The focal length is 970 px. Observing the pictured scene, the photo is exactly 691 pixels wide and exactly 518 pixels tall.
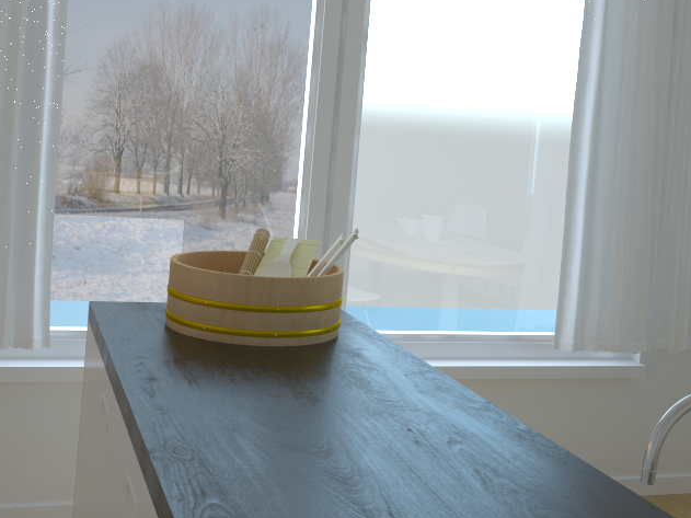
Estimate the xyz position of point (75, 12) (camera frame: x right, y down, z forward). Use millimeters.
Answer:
(-913, -828, 3192)

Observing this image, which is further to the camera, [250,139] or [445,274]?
[445,274]

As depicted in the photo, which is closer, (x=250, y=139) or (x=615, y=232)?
(x=250, y=139)

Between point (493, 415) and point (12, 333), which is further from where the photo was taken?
point (12, 333)

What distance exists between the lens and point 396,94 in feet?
11.9

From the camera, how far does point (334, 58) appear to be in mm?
3477

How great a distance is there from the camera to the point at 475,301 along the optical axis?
385 centimetres

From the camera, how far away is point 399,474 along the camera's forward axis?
51.1 inches

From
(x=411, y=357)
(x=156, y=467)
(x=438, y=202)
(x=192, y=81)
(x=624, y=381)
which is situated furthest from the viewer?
(x=624, y=381)

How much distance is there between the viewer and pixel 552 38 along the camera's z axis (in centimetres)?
379

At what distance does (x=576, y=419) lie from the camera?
156 inches

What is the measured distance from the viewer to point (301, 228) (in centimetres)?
356

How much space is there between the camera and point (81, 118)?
3256 millimetres

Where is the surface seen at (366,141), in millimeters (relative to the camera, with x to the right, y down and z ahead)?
(78, -438, 3602)

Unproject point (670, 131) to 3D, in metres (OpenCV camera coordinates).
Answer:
(1.29, -0.50, 3.82)

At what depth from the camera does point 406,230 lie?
3.71m

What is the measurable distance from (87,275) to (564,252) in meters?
1.80

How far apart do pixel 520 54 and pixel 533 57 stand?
61 mm

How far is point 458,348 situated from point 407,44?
1.19m

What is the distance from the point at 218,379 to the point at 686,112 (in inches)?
110

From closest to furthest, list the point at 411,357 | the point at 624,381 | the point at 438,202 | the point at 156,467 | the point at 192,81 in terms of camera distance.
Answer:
the point at 156,467
the point at 411,357
the point at 192,81
the point at 438,202
the point at 624,381

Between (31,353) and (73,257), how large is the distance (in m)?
0.34

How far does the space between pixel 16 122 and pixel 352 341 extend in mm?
1530
